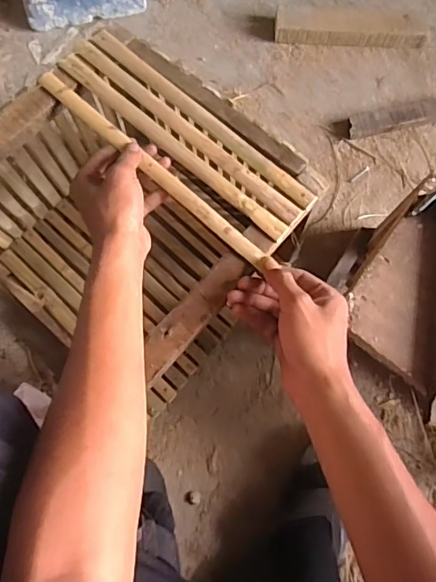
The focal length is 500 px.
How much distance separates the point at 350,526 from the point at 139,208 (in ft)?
1.004

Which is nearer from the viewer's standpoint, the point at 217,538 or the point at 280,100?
the point at 217,538

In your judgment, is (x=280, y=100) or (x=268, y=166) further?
(x=280, y=100)

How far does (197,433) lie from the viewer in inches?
28.02

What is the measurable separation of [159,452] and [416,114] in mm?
658

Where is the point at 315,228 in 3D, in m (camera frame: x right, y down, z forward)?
(0.155, -0.101, 0.784)

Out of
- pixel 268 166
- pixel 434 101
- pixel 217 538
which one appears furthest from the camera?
pixel 434 101

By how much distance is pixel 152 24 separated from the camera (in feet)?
2.831

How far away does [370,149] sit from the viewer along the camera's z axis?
31.88 inches

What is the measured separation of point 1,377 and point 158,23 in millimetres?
652

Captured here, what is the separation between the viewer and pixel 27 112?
20.38 inches

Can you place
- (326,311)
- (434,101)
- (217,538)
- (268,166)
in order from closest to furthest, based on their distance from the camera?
(326,311)
(268,166)
(217,538)
(434,101)

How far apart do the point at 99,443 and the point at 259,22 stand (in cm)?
79.9

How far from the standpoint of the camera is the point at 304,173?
0.507 m

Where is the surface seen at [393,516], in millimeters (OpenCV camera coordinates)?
(122, 153, 364)

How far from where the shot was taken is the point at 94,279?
1.382 feet

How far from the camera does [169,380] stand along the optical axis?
0.680 metres

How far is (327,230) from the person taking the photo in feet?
2.568

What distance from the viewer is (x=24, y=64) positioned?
83.2cm

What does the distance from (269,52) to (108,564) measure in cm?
80.6

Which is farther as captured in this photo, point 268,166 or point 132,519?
point 268,166

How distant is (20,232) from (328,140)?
1.663ft

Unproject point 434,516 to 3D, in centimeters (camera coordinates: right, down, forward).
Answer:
(14.9, 15.2, 36.1)
